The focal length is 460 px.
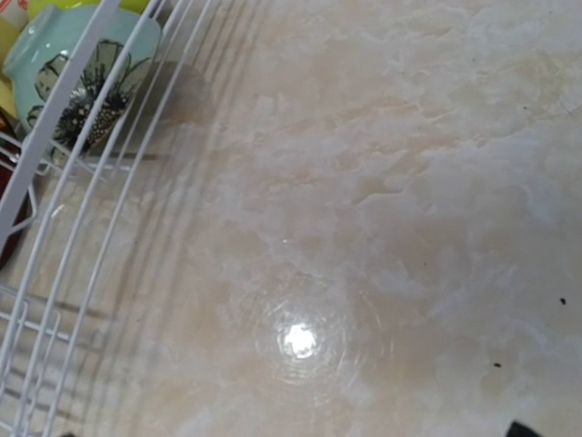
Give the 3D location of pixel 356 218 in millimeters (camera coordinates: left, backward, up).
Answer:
(-39, -259, 0)

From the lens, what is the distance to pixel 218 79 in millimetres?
329

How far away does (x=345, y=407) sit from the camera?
0.220 metres

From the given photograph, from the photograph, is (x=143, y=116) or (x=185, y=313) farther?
(x=143, y=116)

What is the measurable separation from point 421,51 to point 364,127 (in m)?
0.072

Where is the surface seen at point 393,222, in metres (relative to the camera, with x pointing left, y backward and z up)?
(-0.059, -0.252, -0.002)

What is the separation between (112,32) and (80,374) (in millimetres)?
206

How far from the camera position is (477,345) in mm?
215

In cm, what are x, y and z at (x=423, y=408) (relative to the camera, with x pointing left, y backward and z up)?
(-6.6, -21.0, -9.1)

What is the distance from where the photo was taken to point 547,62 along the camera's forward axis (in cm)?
26.8

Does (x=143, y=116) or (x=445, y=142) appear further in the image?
(x=143, y=116)

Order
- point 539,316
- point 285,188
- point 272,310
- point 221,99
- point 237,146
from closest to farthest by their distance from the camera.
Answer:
point 539,316 < point 272,310 < point 285,188 < point 237,146 < point 221,99

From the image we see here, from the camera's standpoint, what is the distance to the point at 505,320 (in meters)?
0.216

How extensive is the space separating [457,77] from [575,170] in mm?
93

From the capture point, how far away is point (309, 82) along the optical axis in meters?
0.306

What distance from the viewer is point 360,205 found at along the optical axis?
26.1cm

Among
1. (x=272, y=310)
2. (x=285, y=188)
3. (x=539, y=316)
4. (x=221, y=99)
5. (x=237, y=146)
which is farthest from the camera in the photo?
(x=221, y=99)

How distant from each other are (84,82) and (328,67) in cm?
15.9

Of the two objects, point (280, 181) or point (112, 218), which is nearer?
point (280, 181)

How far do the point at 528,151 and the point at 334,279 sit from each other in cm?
13.5

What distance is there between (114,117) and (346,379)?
0.193 m

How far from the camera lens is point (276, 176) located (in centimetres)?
28.3

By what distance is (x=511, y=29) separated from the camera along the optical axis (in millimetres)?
285
